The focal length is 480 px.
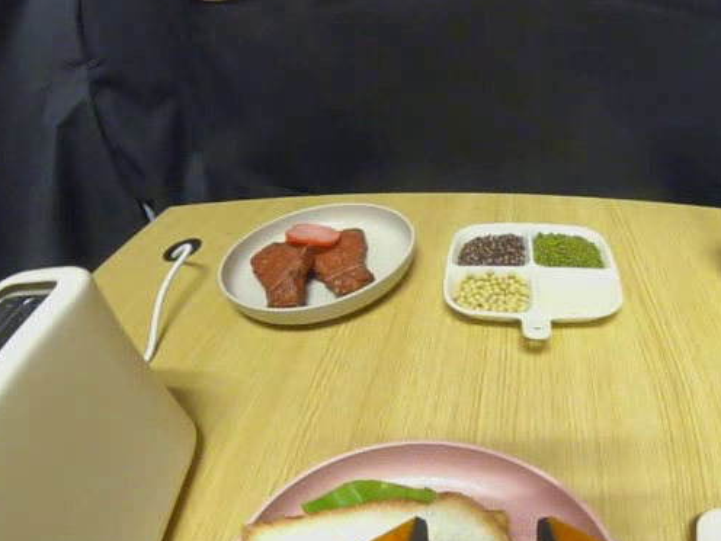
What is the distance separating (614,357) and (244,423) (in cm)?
28.6

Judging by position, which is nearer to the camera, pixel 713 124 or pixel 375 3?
pixel 713 124

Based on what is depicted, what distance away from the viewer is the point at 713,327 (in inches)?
12.77

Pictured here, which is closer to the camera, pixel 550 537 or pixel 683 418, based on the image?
pixel 550 537

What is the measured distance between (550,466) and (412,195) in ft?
1.52

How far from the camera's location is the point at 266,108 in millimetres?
770

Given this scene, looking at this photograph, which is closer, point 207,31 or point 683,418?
point 683,418

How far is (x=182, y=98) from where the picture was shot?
828 mm

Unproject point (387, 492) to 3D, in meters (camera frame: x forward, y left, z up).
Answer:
(0.225, -0.009, -0.132)

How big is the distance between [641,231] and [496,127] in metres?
0.28

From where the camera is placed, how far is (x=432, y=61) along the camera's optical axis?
619 mm

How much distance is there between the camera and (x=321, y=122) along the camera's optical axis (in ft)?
2.45

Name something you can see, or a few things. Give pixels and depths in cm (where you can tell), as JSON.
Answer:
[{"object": "pink plate", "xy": [542, 489], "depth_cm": 21.2}, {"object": "white toaster", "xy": [26, 453]}]

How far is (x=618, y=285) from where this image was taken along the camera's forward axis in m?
0.38

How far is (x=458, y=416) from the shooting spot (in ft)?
0.99

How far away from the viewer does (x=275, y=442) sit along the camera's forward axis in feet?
1.00

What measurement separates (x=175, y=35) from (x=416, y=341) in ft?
2.62

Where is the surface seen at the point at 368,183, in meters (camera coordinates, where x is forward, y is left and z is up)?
(0.780, -0.008, 0.164)
